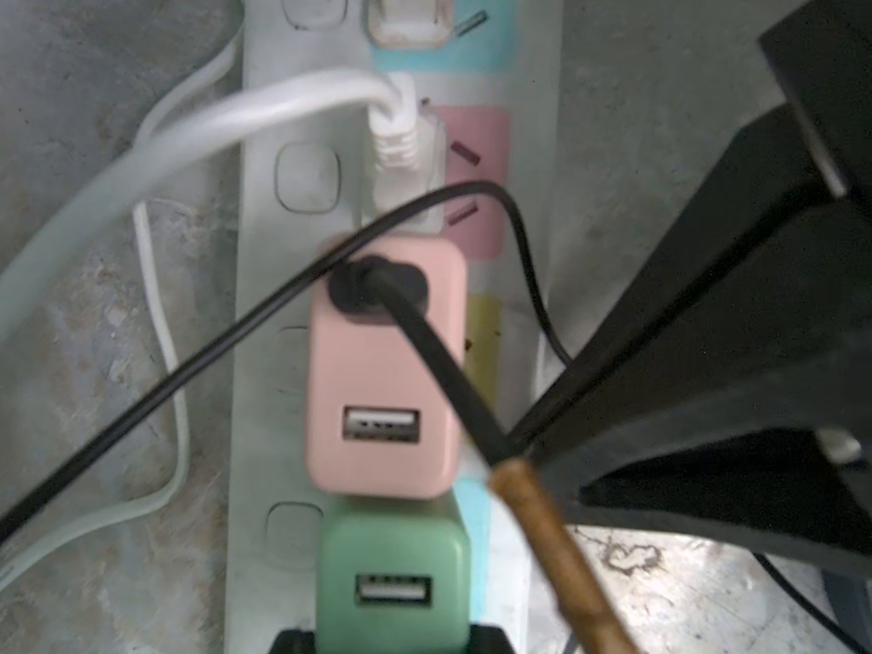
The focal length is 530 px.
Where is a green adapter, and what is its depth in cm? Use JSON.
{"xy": [395, 547], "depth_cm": 7.8}
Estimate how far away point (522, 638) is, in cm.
14.8
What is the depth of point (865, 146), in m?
0.064
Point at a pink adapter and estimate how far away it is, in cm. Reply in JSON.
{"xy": [379, 419], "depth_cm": 8.4}
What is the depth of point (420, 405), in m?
0.083
